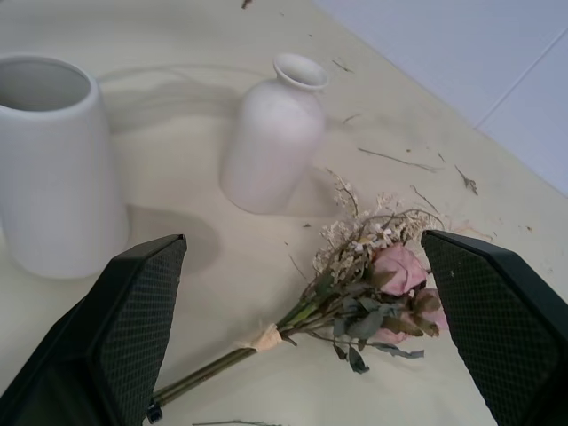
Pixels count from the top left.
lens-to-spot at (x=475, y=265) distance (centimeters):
7.8
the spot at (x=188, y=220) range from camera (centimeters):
32.5
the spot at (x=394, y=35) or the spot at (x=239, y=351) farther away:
spot at (x=394, y=35)
